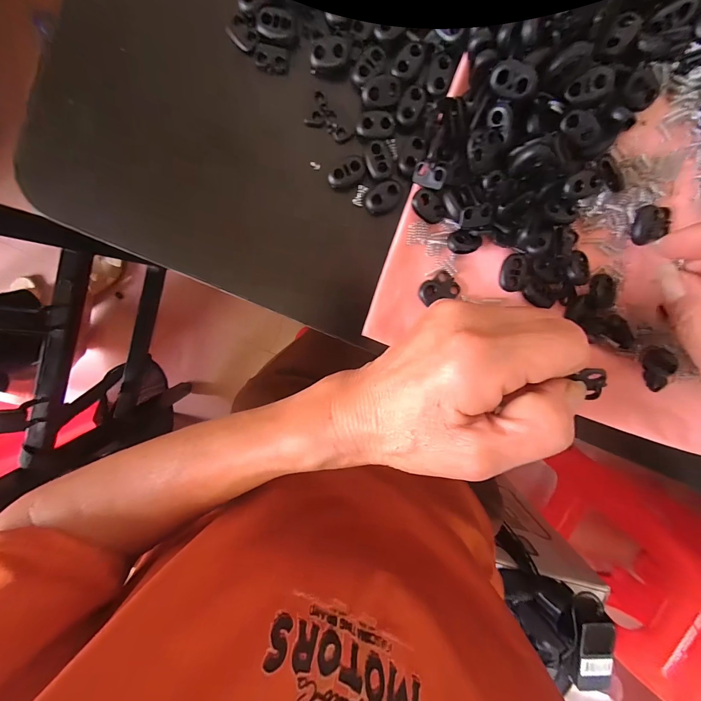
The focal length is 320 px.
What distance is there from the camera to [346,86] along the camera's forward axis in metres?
0.184

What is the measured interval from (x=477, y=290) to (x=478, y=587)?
0.212 metres

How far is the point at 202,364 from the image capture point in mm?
1021

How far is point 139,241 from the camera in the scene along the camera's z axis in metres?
0.236

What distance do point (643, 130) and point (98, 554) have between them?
0.391 metres

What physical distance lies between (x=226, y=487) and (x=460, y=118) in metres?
0.236

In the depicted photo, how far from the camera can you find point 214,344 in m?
1.028

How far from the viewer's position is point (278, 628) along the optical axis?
153 mm

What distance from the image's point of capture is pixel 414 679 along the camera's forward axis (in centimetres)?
16.7

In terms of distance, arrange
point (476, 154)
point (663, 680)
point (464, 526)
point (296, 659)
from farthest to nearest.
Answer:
point (663, 680) → point (464, 526) → point (476, 154) → point (296, 659)

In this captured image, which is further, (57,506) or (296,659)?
(57,506)

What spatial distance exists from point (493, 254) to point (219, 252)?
0.244 meters

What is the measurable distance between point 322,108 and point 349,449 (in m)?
0.187

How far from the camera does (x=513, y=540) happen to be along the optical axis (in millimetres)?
566

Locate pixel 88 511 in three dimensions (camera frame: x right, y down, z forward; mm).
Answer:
(-151, 93, 187)

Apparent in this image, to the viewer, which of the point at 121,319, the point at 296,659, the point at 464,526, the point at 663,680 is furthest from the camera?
the point at 121,319

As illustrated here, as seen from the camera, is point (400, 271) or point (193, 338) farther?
point (193, 338)

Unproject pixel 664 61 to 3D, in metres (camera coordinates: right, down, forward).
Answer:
(0.167, -0.154, 0.173)

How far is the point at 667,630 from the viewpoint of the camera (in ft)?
1.987

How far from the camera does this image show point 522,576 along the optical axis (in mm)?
542

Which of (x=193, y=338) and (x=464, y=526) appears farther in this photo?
(x=193, y=338)

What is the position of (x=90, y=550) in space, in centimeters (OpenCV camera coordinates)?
(-14.8, 11.4, 18.4)

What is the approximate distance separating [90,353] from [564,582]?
3.957ft
